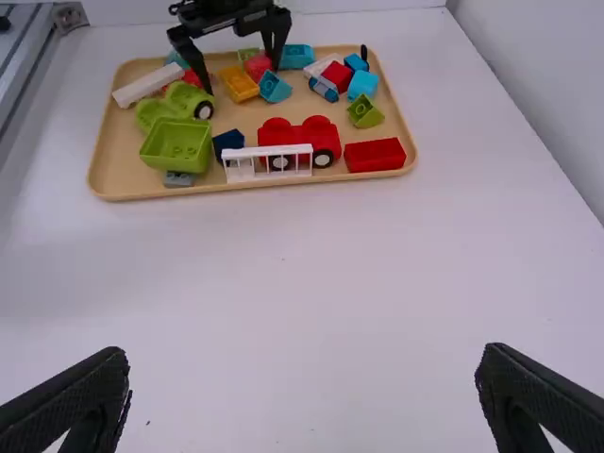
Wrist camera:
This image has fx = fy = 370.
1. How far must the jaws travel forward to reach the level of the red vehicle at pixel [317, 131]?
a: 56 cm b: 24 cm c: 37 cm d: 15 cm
c: 37 cm
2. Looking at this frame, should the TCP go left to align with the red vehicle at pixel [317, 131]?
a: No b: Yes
a: No
